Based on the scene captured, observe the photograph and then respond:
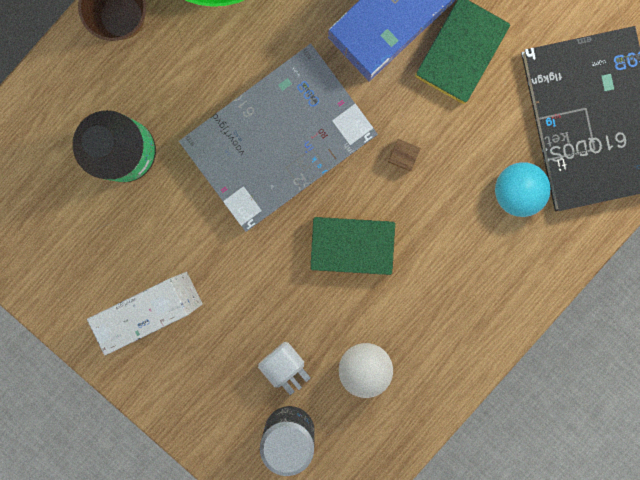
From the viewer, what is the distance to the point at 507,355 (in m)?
1.631

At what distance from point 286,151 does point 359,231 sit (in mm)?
113

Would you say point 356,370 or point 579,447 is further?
point 579,447

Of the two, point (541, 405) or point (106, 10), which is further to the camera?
point (541, 405)

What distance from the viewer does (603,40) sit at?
5.240 feet

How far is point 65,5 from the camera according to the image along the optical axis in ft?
6.763

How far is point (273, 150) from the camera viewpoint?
5.260 ft

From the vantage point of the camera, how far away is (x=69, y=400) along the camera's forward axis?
255.4 cm

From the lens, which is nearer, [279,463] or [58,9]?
[279,463]

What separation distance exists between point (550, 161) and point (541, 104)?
6.0 centimetres

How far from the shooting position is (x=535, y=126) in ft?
5.340

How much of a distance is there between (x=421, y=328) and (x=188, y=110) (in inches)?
13.27

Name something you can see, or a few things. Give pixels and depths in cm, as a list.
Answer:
- charger (283, 367): 159.6 cm
- sponge (462, 50): 159.8 cm

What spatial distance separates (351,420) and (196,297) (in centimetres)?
21.1

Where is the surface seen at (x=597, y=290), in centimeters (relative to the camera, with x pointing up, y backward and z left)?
(-8.4, -255.1, -45.9)

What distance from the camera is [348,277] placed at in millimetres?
1630

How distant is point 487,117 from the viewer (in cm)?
162.7

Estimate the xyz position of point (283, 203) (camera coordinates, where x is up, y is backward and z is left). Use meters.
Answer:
(0.038, -1.605, 0.038)
